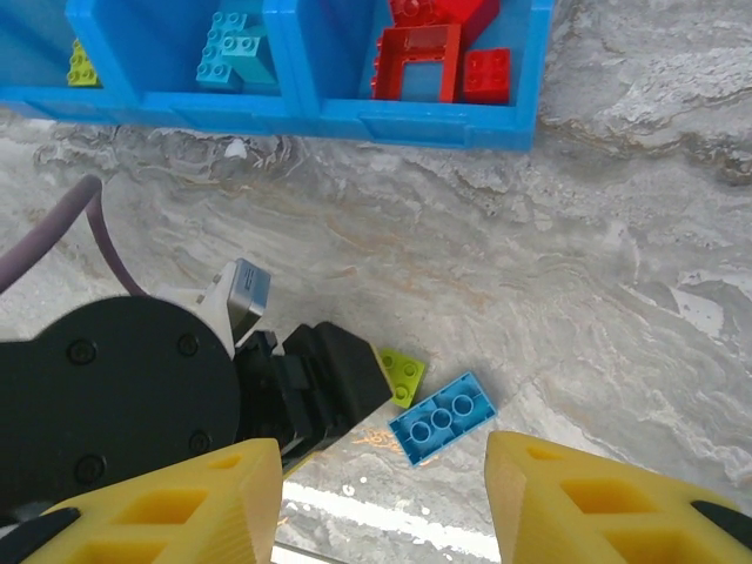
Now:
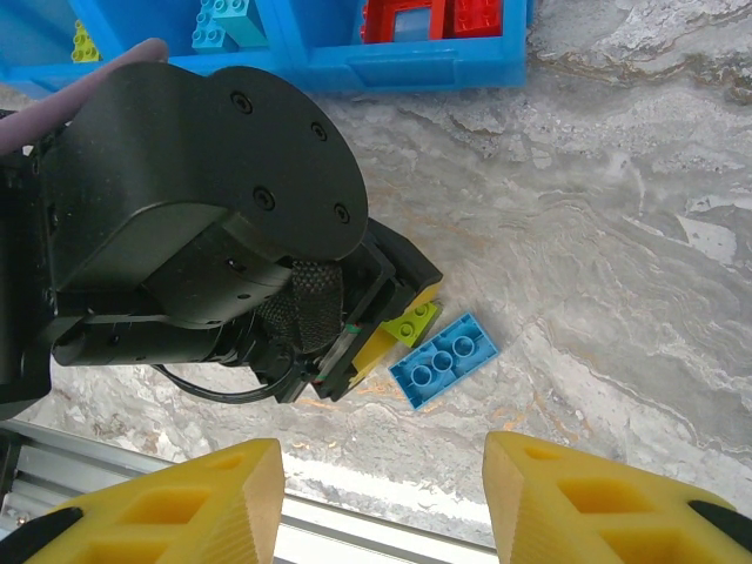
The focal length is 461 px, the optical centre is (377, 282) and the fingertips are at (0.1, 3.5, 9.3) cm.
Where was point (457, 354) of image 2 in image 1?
[456, 413]
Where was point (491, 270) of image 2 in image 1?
[490, 328]
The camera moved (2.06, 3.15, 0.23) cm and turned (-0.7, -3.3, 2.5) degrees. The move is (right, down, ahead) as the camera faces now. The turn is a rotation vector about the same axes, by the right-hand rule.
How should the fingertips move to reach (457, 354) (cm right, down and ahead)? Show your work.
Match in image 1: (456, 413)
Lens distortion: small
Corrected for the turn = (456, 413) rotated by (0.7, 3.3, -2.5) degrees = (489, 404)
Shift in y = 404 − 354 = 50 px
Pixels from centre = 404 − 282 = 122 px
Depth = (focal length × move down − pixels from centre × move ahead) ÷ shift = (461 × 3.15 − 122 × 0.23) ÷ 50 = (1452.15 − 28.06) ÷ 50 = 1424.09 ÷ 50 = 28.5 cm
Right of the camera = (x − centre x) × depth ÷ focal length = (457 − 377) × 28.5 ÷ 461 = 4.9 cm
Down from the camera = (y − centre y) × depth ÷ focal length = (354 − 282) × 28.5 ÷ 461 = 4.5 cm
Offset = (right, down, depth) − fingertips = (4.9, 4.5, 28.5) − (0.1, 3.5, 9.3) = (4.8, 1.0, 19.2) cm
Between the fingers? no
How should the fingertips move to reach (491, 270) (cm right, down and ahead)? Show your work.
Match in image 1: (490, 328)
Lens distortion: small
Corrected for the turn = (490, 328) rotated by (0.7, 3.3, -2.5) degrees = (520, 317)
Shift in y = 317 − 270 = 47 px
Pixels from centre = 317 − 282 = 35 px
Depth = (focal length × move down − pixels from centre × move ahead) ÷ shift = (461 × 3.15 − 35 × 0.23) ÷ 47 = (1452.15 − 8.05) ÷ 47 = 1444.1 ÷ 47 = 30.7 cm
Right of the camera = (x − centre x) × depth ÷ focal length = (491 − 377) × 30.7 ÷ 461 = 7.6 cm
Down from the camera = (y − centre y) × depth ÷ focal length = (270 − 282) × 30.7 ÷ 461 = -0.8 cm
Offset = (right, down, depth) − fingertips = (7.6, -0.8, 30.7) − (0.1, 3.5, 9.3) = (7.5, -4.3, 21.4) cm
Between the fingers? no
